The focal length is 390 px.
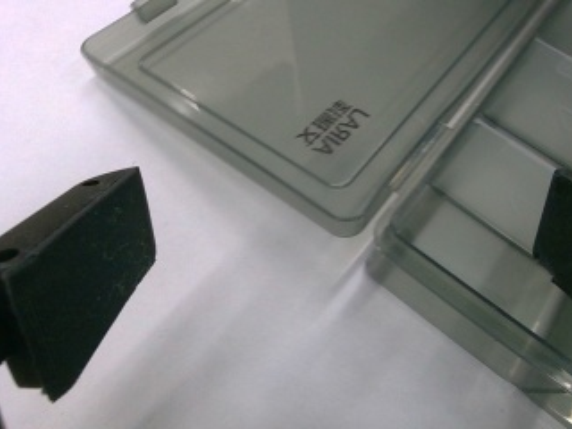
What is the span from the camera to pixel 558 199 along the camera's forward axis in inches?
3.08

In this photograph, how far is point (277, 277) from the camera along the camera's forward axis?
137 millimetres

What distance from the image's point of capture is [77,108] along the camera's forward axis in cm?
16.7

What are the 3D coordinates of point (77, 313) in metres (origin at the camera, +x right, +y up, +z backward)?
(-0.035, -0.017, -0.069)

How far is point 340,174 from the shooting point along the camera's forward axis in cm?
15.3

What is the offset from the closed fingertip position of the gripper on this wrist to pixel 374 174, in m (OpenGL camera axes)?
(0.022, 0.012, -0.047)

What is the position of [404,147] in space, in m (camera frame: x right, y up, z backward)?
(0.050, 0.028, -0.159)

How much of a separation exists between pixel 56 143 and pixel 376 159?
0.127 meters

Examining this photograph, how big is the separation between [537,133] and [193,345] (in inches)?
6.27

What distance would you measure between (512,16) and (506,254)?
0.138m

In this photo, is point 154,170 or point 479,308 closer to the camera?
point 479,308

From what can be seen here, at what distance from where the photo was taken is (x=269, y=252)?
0.141 metres

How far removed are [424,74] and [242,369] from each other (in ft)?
0.490

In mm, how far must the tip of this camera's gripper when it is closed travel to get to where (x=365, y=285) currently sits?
45

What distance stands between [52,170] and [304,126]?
0.099 m

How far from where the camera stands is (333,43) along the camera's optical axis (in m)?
0.185

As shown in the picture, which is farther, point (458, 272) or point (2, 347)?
point (458, 272)

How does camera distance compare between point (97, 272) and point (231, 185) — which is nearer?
point (97, 272)

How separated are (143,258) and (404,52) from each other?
158 millimetres

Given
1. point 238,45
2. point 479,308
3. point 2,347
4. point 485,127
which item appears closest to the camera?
point 2,347

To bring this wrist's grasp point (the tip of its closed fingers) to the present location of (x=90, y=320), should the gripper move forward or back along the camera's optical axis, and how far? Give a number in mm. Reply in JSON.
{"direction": "back", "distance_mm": 35}

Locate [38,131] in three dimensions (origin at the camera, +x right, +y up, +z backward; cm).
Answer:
(-9.7, 3.3, -16.1)

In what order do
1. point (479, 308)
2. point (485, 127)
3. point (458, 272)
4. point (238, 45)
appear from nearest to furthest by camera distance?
point (479, 308) → point (485, 127) → point (458, 272) → point (238, 45)

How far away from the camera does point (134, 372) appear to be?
12.4 centimetres

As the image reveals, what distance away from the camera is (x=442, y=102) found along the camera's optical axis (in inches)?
6.68

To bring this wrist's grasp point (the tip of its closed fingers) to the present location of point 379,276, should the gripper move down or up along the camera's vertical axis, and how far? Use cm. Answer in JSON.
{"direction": "down", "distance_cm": 2.6}

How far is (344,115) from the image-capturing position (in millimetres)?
166
